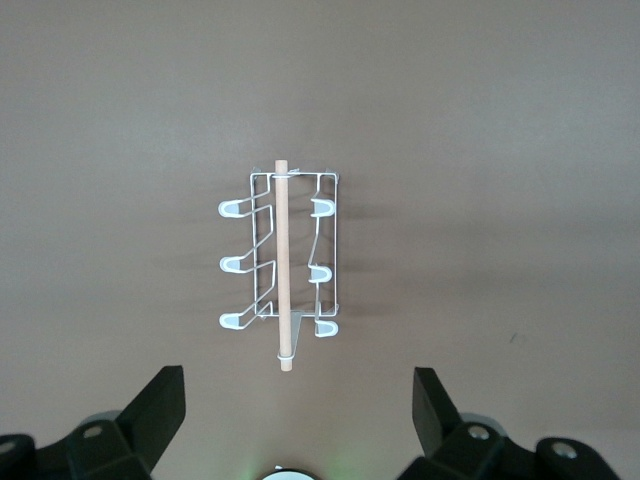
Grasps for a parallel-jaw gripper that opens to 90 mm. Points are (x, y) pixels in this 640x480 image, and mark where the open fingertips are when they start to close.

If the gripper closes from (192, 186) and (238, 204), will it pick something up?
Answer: No

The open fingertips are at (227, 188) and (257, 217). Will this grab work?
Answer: Yes

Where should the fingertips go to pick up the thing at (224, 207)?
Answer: [[236, 222], [237, 190]]

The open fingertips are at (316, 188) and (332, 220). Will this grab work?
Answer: Yes

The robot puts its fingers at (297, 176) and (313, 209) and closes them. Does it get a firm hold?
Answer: No

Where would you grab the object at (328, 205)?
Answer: [[324, 188], [325, 222]]

